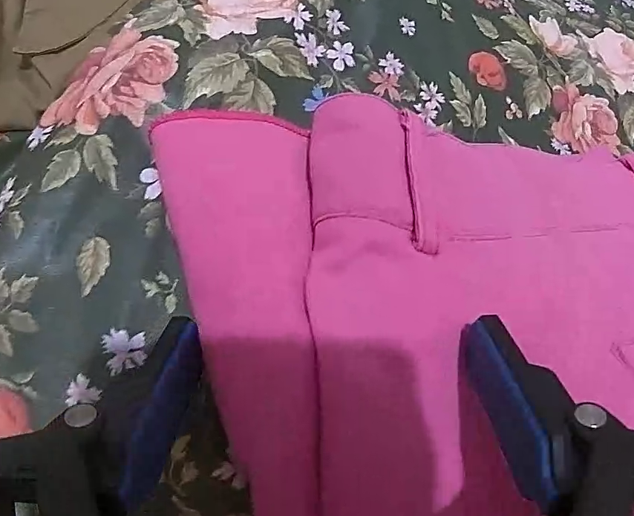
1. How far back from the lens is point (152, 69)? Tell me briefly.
I'd estimate 16.2 centimeters.
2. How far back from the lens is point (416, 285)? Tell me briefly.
I'd estimate 12.6 centimeters.
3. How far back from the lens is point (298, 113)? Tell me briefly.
I'd estimate 17.6 centimeters.
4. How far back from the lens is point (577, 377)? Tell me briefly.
I'd estimate 12.5 centimeters.
